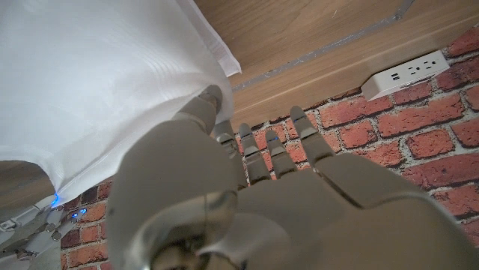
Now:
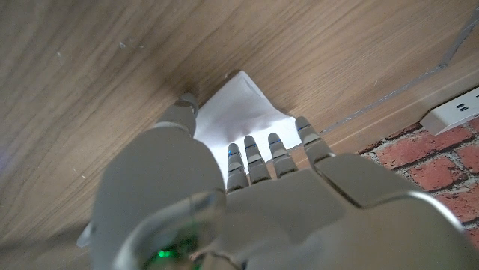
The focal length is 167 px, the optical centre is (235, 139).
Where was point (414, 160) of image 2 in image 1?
[346, 121]
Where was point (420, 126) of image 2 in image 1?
[360, 91]
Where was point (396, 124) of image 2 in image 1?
[342, 83]
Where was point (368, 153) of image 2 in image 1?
[313, 110]
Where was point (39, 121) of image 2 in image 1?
out of view
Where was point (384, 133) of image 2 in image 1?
[330, 92]
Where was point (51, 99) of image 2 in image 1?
out of view
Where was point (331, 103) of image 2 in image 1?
[285, 27]
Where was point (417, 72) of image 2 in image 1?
[375, 15]
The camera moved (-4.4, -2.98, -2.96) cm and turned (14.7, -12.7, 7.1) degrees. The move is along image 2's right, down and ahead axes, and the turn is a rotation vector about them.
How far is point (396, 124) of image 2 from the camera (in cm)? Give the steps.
Same point in image 1: (342, 83)
Lens distortion: small, but non-square pixels can throw off triangulation
Estimated depth ~ 39.6 cm
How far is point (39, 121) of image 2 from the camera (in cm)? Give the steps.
Same point in image 1: out of view, so can't triangulate
Estimated depth ~ 12.2 cm
